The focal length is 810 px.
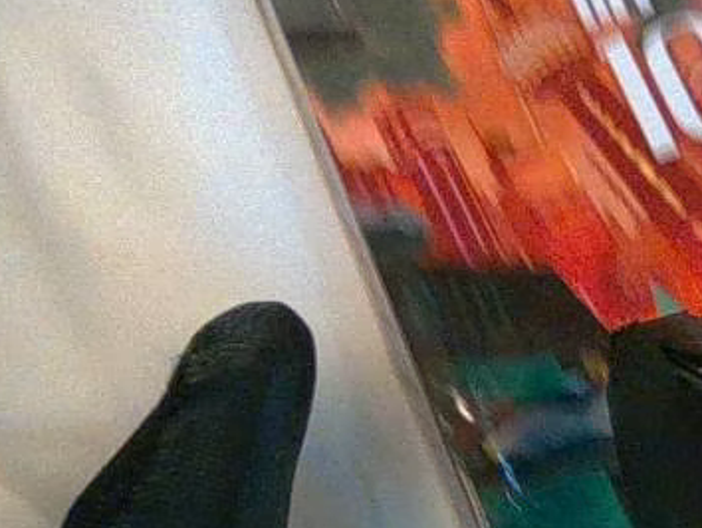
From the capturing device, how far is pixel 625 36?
0.159 meters

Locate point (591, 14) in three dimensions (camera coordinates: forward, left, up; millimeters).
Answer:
(161, -48, 50)

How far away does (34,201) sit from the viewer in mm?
154

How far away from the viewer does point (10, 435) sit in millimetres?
140

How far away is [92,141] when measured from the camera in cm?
15.8

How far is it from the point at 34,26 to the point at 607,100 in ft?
0.375

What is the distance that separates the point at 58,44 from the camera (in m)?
0.165

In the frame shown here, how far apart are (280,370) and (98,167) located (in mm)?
88

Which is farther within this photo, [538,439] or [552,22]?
[552,22]

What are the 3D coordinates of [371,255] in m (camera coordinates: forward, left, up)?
(0.148, -0.004, 0.001)

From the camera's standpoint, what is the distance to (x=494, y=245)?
14.6cm

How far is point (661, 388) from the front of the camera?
82 mm

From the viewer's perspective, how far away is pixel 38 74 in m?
0.163

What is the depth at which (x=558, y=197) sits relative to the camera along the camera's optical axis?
148 millimetres

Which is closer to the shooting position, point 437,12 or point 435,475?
point 435,475

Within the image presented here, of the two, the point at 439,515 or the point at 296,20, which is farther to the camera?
the point at 296,20

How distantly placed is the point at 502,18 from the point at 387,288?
60 millimetres

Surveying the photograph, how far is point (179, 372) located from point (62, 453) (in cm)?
6.7

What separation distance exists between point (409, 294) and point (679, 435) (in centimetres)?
7.2

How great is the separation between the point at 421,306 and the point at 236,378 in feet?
0.227

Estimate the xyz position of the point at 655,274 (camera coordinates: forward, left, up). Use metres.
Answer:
(0.143, -0.055, -0.002)
